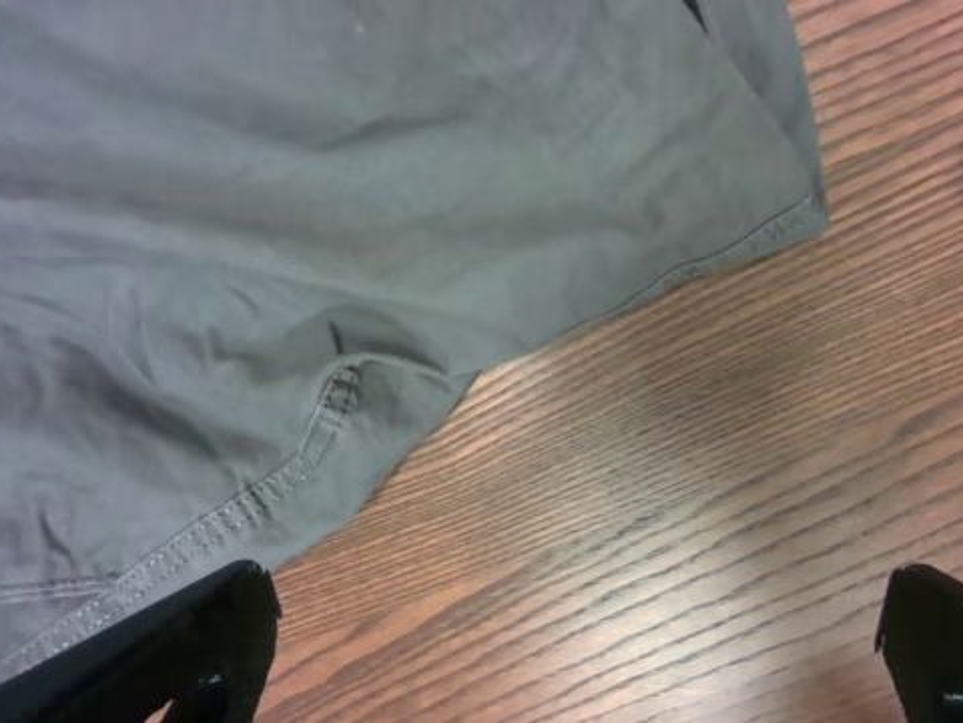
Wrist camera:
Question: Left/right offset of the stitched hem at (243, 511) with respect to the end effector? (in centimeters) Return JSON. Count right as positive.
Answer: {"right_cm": -14.1}

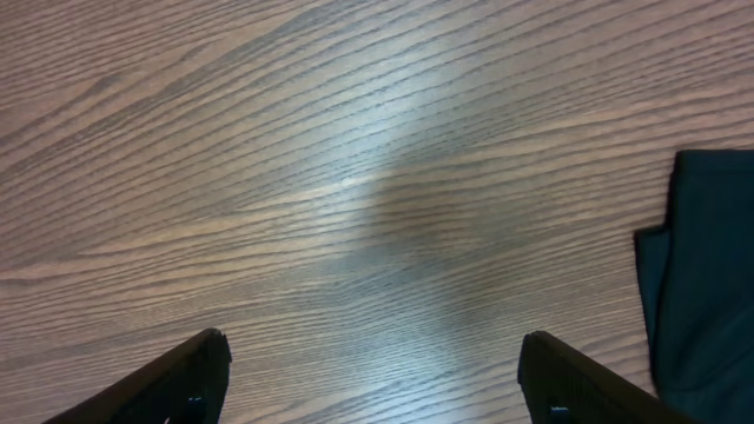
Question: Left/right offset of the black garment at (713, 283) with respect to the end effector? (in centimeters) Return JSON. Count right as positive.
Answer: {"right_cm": 23.4}

